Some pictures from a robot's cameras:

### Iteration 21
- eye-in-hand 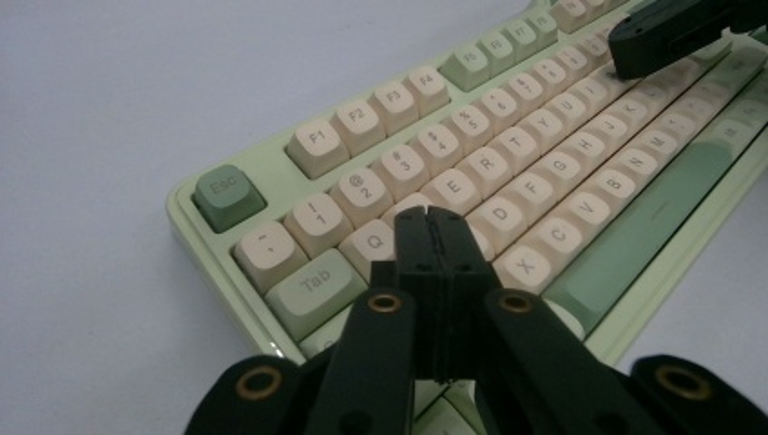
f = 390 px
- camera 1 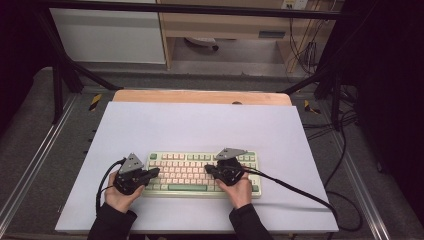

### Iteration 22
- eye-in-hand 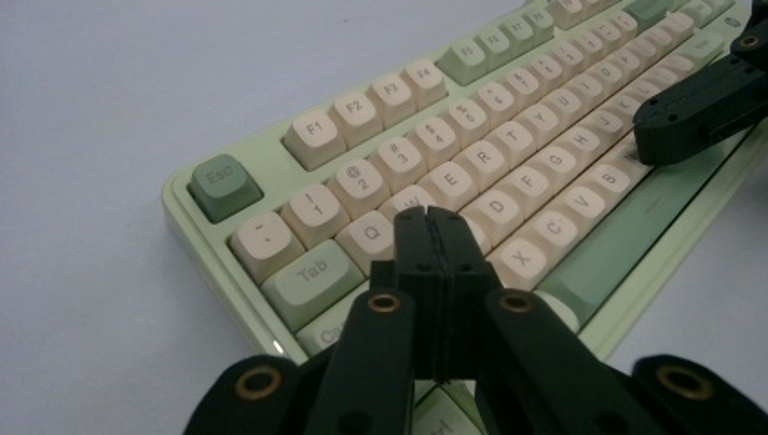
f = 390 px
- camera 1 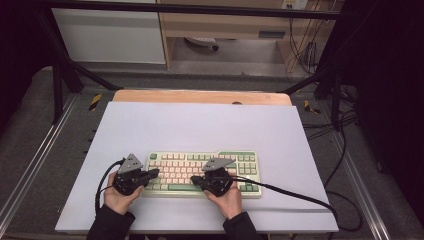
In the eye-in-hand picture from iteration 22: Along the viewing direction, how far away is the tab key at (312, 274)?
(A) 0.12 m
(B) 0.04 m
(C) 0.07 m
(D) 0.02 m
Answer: (A)
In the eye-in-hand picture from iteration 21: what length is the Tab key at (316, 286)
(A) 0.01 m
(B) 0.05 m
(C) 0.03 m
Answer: (C)
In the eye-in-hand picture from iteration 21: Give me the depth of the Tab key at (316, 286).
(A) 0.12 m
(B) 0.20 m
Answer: (A)
